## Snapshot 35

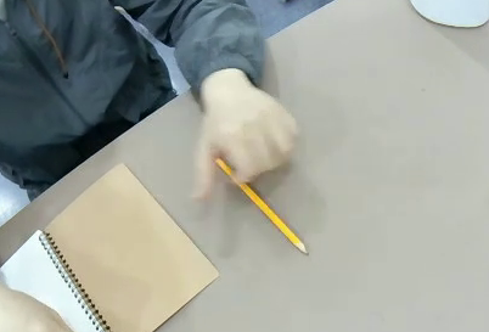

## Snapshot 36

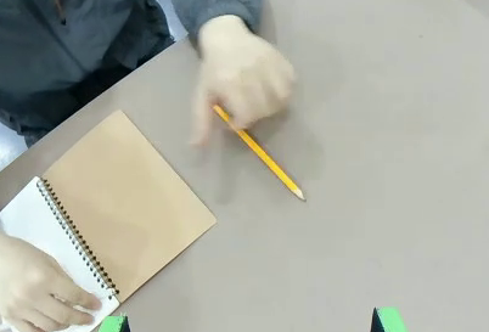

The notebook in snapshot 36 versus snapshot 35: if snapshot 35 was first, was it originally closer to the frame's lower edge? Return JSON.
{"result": "yes"}
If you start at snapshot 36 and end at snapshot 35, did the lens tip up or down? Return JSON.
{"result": "up"}
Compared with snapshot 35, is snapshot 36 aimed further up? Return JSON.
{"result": "no"}
